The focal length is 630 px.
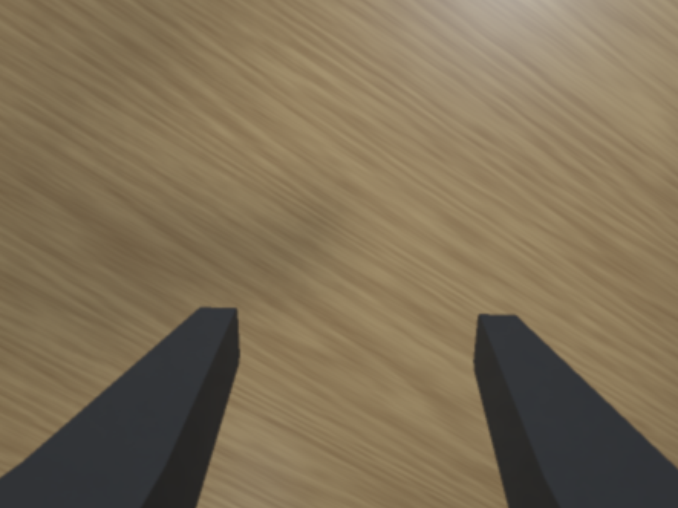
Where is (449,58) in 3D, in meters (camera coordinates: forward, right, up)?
(0.232, 0.041, 0.074)

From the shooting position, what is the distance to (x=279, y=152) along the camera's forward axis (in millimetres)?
247

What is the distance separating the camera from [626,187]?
0.25 m

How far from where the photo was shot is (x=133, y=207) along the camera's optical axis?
10.13 inches

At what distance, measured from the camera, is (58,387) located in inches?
11.47

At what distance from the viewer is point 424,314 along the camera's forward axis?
274 mm

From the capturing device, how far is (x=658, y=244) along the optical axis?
0.26m

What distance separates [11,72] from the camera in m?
0.24

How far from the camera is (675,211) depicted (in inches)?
9.99

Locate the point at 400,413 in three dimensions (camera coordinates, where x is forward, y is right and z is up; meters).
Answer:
(0.294, 0.028, -0.073)

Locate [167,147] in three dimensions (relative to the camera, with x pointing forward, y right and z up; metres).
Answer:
(0.247, -0.068, 0.042)

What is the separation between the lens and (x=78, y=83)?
23.8 centimetres
